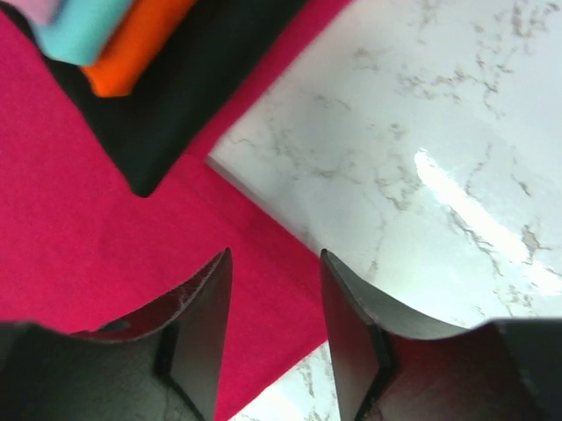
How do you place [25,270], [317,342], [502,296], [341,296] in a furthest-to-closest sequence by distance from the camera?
1. [25,270]
2. [317,342]
3. [502,296]
4. [341,296]

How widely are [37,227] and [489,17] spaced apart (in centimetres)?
24.7

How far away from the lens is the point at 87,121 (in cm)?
13.3

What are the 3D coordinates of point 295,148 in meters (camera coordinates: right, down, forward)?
(0.007, -0.028, 0.154)

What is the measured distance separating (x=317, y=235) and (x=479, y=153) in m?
0.075

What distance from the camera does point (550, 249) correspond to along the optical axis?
136mm

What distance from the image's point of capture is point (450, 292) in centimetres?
14.9

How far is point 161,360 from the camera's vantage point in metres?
0.061

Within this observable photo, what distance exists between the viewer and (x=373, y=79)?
0.140m

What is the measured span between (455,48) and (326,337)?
13.8 cm

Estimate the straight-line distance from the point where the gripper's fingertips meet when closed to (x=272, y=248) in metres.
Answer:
0.018

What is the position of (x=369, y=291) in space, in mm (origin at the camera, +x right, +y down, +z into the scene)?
(26, 23, 98)

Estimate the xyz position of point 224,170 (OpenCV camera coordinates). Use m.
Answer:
(-0.026, -0.020, 0.165)

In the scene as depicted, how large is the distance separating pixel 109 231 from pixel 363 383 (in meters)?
0.163

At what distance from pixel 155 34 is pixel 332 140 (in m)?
0.079

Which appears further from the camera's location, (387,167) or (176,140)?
(387,167)

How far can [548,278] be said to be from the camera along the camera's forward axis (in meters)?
0.139

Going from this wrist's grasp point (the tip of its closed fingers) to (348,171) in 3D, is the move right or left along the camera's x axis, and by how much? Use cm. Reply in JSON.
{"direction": "right", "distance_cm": 3.2}

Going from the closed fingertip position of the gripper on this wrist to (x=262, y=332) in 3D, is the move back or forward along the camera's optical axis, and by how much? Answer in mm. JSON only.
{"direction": "forward", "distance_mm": 28}

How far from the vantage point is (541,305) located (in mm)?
141

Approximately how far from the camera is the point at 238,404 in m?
0.190

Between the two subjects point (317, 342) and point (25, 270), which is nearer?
point (317, 342)

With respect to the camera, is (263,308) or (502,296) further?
(263,308)

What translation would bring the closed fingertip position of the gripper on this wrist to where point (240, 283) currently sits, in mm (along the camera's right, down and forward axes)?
(-18, 16, 26)

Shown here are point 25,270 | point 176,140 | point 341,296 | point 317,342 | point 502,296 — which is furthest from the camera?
point 25,270

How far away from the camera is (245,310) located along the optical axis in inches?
6.97

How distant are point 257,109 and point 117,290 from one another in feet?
0.427
